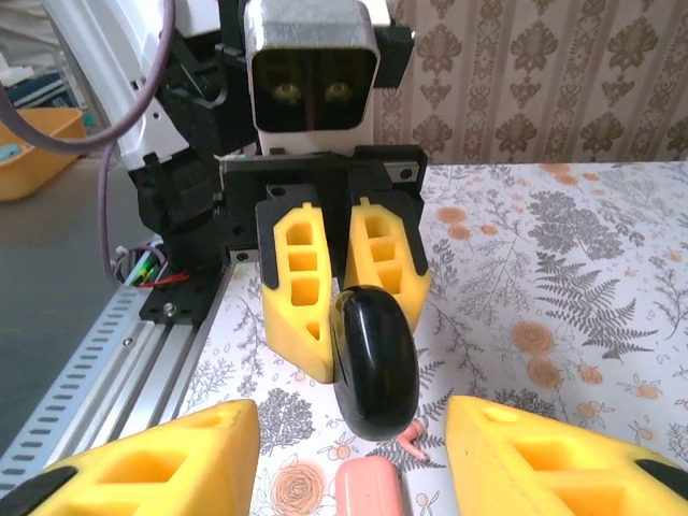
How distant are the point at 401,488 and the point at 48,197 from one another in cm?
68.4

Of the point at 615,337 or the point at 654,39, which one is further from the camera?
the point at 654,39

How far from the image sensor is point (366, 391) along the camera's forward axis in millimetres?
123

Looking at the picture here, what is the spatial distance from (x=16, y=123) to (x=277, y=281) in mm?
120

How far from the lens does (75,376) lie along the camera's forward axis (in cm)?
39.4

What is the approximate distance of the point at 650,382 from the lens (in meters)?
0.358

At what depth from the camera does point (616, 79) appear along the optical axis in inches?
25.58

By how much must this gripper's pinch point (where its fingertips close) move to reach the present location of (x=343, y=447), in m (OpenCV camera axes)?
(-0.004, 0.114, 0.236)

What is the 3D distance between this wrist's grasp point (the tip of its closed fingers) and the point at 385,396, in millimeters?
30

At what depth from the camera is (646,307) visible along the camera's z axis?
423 mm

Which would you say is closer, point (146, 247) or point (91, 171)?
point (146, 247)

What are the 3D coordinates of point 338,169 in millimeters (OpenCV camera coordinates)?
(-4, -39, 184)

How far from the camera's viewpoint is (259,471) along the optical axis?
12.55 inches

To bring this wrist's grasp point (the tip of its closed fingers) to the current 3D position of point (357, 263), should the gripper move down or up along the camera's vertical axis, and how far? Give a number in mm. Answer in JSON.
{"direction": "up", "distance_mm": 33}

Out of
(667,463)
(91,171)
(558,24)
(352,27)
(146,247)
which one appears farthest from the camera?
(91,171)

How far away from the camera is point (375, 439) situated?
5.16 inches

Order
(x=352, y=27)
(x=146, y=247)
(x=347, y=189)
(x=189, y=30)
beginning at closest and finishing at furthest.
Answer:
1. (x=352, y=27)
2. (x=347, y=189)
3. (x=189, y=30)
4. (x=146, y=247)

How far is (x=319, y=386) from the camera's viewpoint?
14.74 inches

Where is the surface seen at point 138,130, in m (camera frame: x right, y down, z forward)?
(-0.192, -0.117, 0.383)

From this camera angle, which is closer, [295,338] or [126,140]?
[295,338]

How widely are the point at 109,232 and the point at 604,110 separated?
0.790 metres

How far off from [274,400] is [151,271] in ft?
0.857

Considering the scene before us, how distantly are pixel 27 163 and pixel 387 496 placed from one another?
0.710m

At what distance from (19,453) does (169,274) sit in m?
0.212

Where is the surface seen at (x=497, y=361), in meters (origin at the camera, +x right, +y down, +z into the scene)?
(0.138, 0.095, 0.383)

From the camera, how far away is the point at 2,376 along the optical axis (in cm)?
39.9

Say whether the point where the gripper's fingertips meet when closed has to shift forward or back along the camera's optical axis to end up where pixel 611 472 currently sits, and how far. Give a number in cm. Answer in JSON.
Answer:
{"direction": "back", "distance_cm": 3.3}
